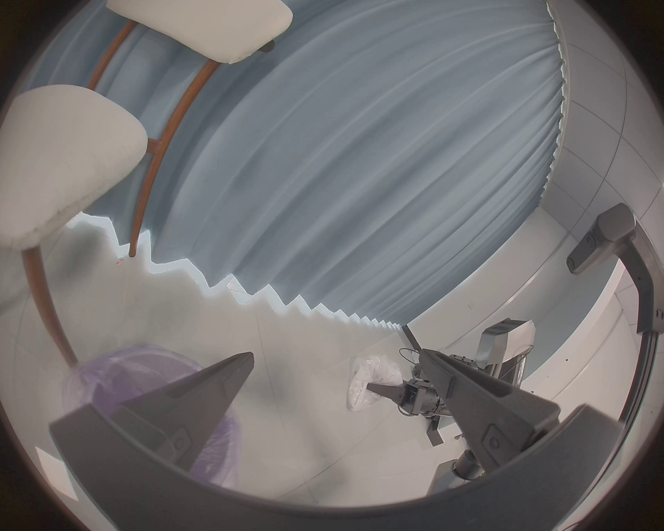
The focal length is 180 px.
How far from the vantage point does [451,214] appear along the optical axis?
2.874ft

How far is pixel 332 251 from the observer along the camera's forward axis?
0.75 m

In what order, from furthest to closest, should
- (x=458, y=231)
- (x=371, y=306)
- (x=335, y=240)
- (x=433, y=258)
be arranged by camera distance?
(x=371, y=306) → (x=433, y=258) → (x=458, y=231) → (x=335, y=240)

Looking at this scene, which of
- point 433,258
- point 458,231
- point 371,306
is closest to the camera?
point 458,231

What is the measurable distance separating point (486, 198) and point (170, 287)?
5.555ft

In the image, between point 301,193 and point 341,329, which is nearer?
point 301,193

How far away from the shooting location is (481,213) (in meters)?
1.00

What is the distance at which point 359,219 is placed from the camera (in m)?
0.70

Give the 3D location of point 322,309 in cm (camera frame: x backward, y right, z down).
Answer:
(-115.3, -6.1, 27.9)

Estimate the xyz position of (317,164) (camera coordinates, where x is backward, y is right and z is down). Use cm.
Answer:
(-51.4, -4.3, -32.1)

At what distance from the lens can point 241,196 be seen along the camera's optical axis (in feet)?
1.54

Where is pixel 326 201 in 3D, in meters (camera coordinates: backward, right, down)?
(-0.561, -0.018, -0.212)

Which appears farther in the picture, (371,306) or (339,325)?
(371,306)

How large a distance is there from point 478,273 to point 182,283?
2.82 m

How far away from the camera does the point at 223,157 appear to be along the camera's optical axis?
366mm

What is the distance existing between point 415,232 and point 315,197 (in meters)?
0.58

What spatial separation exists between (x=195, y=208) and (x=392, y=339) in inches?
77.96

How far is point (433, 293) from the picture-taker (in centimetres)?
177.6

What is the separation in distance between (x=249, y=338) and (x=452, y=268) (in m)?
1.69

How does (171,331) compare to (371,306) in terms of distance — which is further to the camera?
(371,306)

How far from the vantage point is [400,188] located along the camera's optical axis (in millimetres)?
643

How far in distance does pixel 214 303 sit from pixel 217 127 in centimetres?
56.5

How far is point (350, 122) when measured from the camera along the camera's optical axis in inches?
14.70
